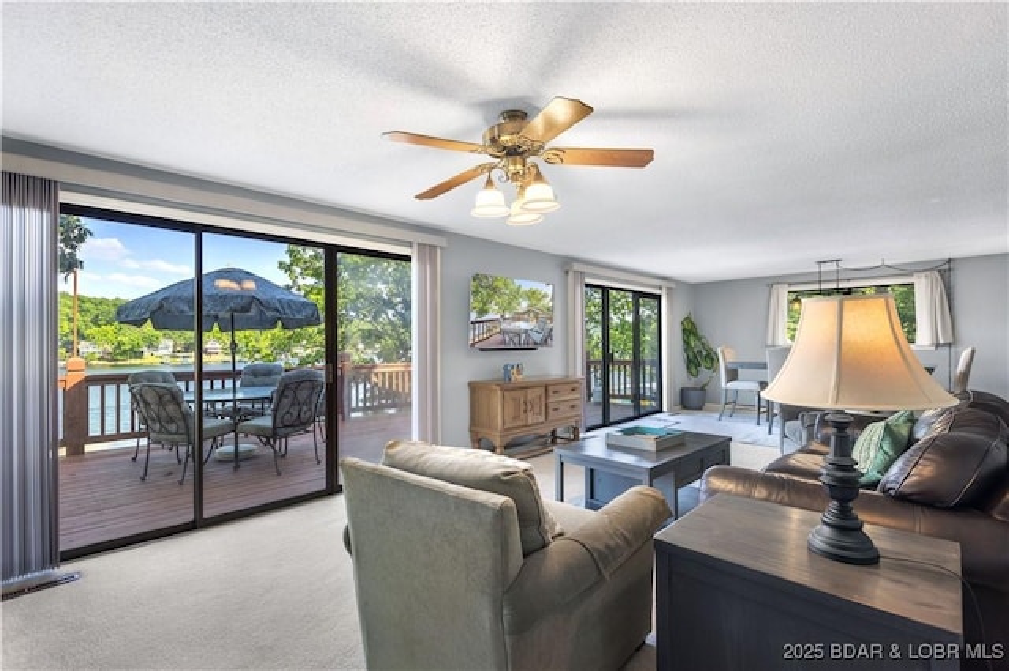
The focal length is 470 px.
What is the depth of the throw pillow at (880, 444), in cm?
221.9
